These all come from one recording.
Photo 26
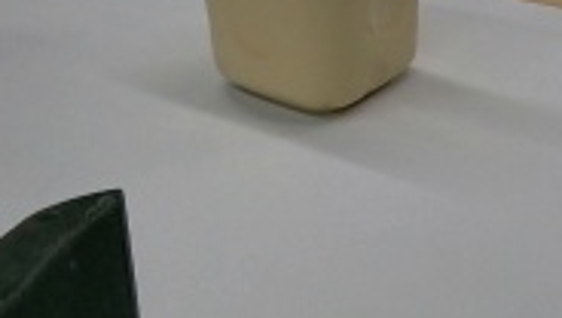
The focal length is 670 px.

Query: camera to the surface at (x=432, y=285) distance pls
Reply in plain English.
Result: Somewhere near 0.204 metres.
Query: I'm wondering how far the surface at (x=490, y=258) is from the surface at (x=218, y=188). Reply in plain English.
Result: roughly 0.108 metres
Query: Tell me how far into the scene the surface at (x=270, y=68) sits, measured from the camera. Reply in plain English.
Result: Its depth is about 0.303 metres.
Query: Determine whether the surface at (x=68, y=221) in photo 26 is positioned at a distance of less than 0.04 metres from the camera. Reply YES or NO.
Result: NO
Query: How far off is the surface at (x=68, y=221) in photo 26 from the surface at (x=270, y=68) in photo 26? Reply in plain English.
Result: Around 0.227 metres, point to point.
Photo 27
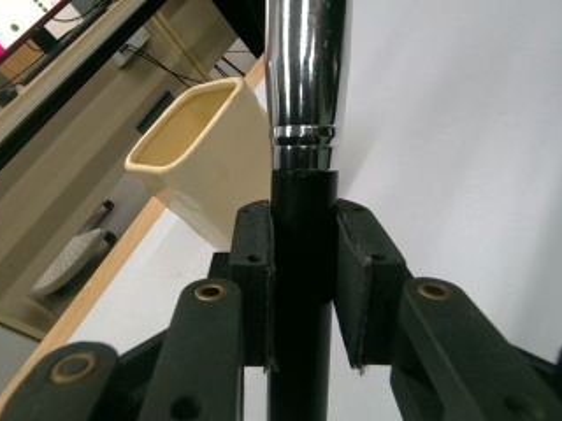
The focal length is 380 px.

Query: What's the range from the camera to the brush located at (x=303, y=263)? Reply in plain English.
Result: It's roughly 0.091 metres from the lens.
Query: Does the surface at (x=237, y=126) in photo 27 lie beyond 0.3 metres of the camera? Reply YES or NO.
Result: NO
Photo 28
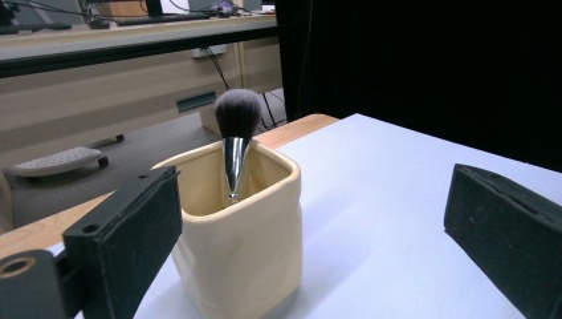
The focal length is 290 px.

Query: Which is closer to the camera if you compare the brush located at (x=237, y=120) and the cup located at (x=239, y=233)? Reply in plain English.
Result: The cup is closer.
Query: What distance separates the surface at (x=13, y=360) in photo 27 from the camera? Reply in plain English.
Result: 1.204 metres from the camera.
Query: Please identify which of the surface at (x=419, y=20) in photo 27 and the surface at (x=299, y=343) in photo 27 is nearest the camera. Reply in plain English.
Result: The surface at (x=299, y=343) in photo 27 is closest.
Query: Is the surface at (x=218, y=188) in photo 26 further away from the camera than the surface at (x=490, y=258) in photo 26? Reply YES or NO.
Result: YES
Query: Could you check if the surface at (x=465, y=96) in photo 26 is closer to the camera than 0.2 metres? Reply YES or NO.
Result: NO
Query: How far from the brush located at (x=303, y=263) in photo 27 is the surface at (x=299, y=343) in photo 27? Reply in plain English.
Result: It's about 0.018 metres.
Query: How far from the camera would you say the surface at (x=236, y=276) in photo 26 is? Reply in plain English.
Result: The surface at (x=236, y=276) in photo 26 sits about 0.218 metres away.
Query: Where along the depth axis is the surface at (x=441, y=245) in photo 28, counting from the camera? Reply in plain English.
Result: The camera is 0.263 metres from the surface at (x=441, y=245) in photo 28.
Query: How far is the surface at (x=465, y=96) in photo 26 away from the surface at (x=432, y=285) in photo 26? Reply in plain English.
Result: ~0.136 metres
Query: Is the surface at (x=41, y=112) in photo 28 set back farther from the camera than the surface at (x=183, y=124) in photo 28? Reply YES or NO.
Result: NO
